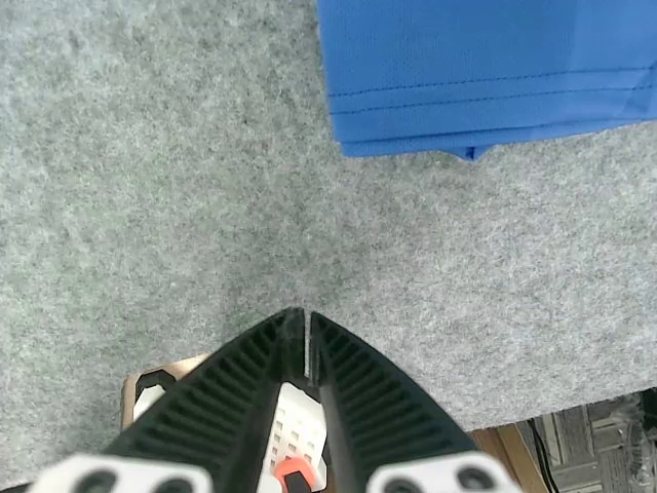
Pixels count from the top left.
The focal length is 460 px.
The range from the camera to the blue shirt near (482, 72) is 163 mm.
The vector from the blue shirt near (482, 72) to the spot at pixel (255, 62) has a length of 89 mm.
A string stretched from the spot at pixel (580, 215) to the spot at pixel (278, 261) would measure 142 mm.
